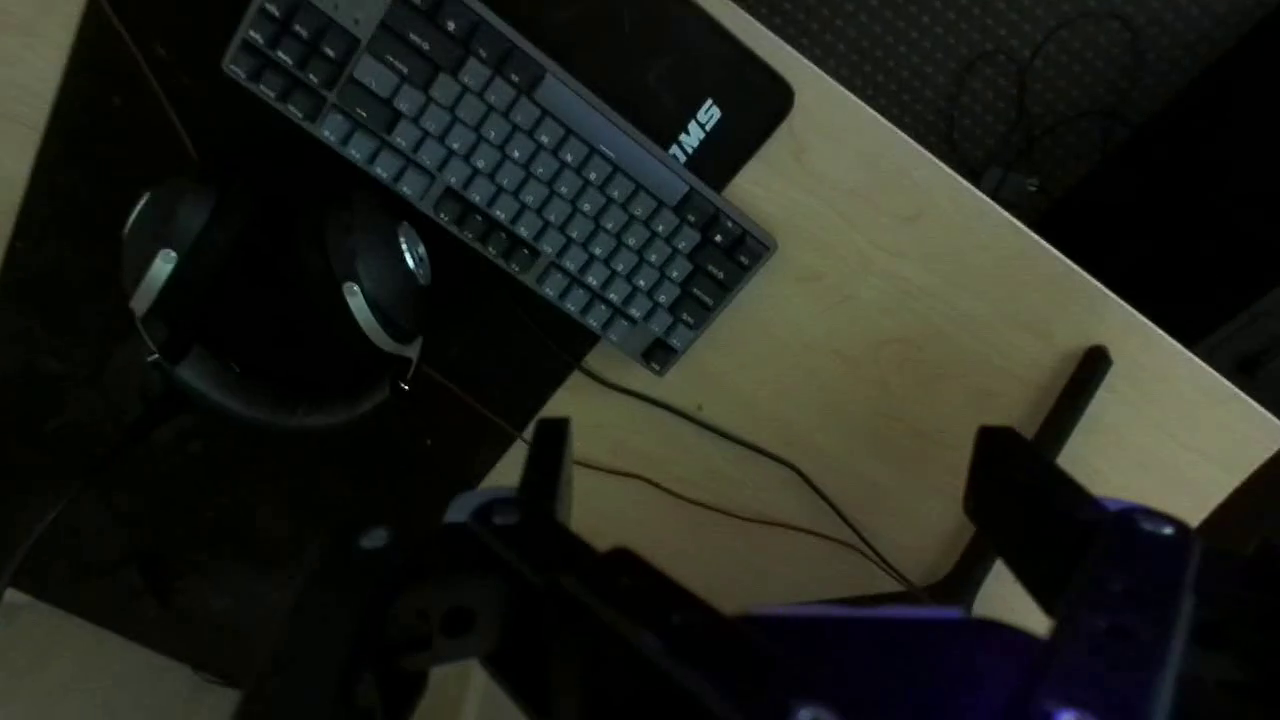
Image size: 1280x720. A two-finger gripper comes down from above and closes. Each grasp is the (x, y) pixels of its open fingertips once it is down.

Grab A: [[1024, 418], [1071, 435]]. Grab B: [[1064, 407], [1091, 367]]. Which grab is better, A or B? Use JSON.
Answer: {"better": "A", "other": "too_narrow"}

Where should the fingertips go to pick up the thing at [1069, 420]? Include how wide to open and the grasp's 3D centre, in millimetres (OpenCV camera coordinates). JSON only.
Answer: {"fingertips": [[1010, 428], [1101, 415]], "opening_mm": 70, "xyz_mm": [334, 47, 592]}

